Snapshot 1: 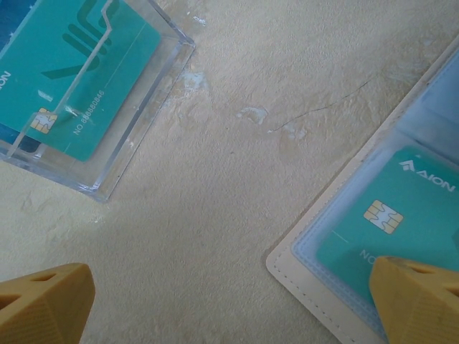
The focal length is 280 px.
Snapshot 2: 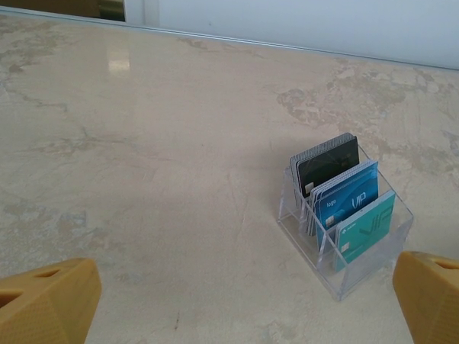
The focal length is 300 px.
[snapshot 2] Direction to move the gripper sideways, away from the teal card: left.
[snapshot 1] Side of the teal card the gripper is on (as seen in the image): right
